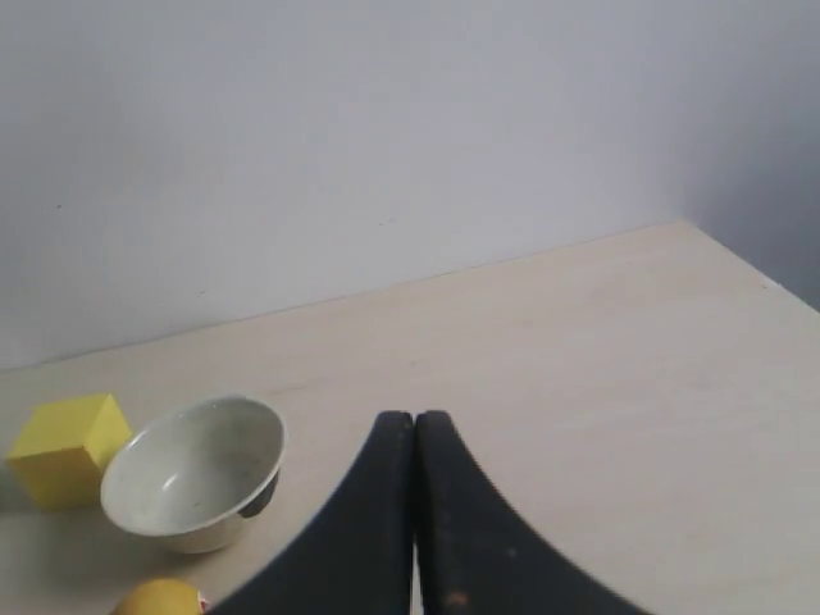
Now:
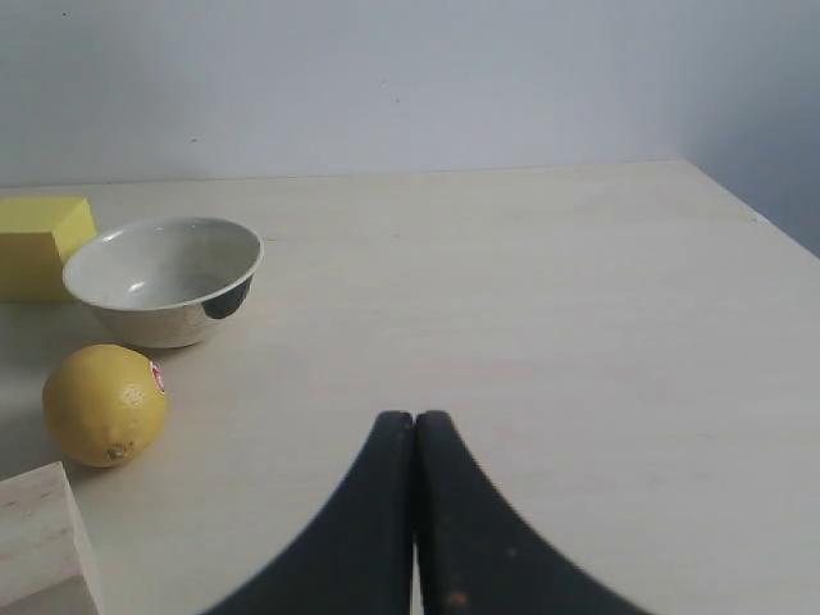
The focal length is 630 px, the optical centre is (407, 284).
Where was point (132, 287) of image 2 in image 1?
[166, 483]
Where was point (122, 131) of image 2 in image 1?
[134, 296]
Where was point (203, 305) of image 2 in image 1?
[239, 512]
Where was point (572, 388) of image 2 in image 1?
[613, 535]
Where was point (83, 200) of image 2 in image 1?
[108, 396]
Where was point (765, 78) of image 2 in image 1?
[750, 133]
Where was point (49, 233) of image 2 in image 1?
[81, 447]
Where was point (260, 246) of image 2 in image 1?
[283, 428]
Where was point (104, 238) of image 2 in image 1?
[132, 443]
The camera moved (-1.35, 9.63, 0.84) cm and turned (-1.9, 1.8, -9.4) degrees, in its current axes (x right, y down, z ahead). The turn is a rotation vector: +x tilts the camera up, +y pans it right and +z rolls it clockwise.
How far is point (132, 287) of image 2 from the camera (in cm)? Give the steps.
Same point in image 1: (166, 483)
Lens distortion: small
Corrected for the turn = (166, 483) rotated by (1.9, -1.8, 9.4) degrees = (117, 419)
Disparity in y = 419 − 287 = 132 px
Pixels from centre = 419 − 284 = 135 px
Depth = (focal length × move down − pixels from centre × move ahead) ÷ disparity = (630 × 9.63 − 135 × 0.84) ÷ 132 = (6066.9 − 113.4) ÷ 132 = 5953.5 ÷ 132 = 45.1 cm
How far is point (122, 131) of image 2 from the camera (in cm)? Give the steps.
Same point in image 1: (134, 296)
Lens distortion: small
Corrected for the turn = (134, 296) rotated by (1.9, -1.8, 9.4) degrees = (113, 228)
Disparity in y = 228 − 131 = 97 px
Pixels from centre = 228 − 284 = -56 px
Depth = (focal length × move down − pixels from centre × move ahead) ÷ disparity = (630 × 9.63 − (-56) × 0.84) ÷ 97 = (6066.9 − (-47.04)) ÷ 97 = 6113.94 ÷ 97 = 63.0 cm
